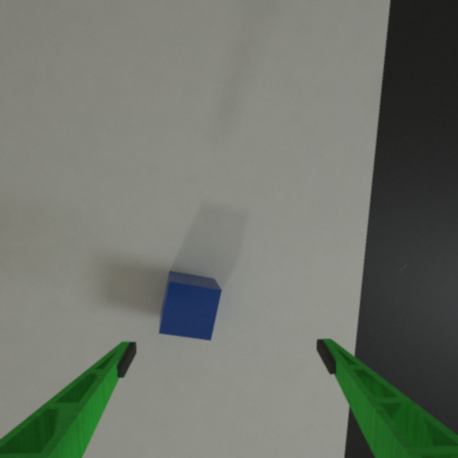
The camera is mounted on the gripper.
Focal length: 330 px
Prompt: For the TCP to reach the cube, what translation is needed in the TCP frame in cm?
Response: About 1.9 cm to the left, 0.1 cm up and 3.9 cm forward.

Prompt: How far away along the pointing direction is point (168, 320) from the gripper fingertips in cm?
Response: 3.7 cm in the pointing direction.

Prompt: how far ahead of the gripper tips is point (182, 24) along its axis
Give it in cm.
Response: Point (182, 24) is 7.5 cm ahead.

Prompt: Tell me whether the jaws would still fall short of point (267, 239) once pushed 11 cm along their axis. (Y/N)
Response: N.

